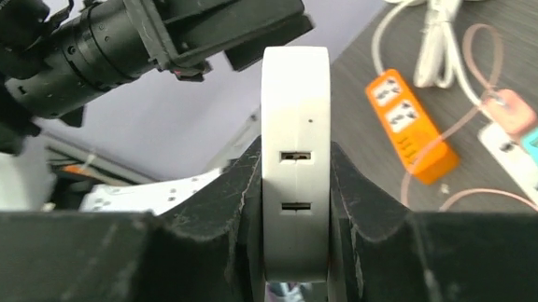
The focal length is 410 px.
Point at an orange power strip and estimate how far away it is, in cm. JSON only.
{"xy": [412, 130], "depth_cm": 45.5}
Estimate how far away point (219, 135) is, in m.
0.777
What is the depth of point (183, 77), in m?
0.269
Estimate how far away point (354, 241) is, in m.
0.065
